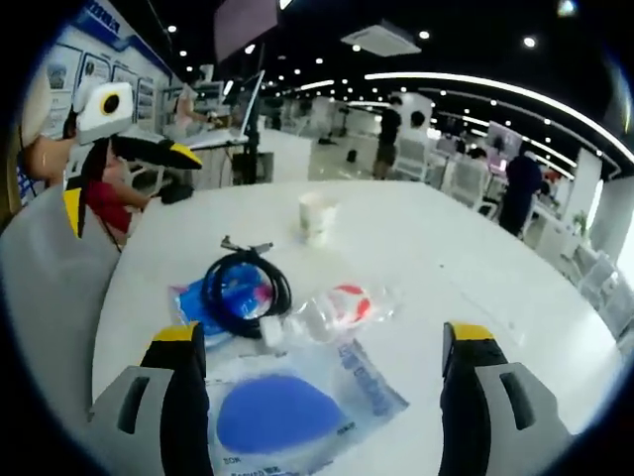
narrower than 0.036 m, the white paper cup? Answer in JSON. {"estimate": false}
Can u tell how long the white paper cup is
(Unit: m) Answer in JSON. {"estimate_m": 0.095}
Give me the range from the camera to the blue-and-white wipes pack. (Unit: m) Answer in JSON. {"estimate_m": 0.131}
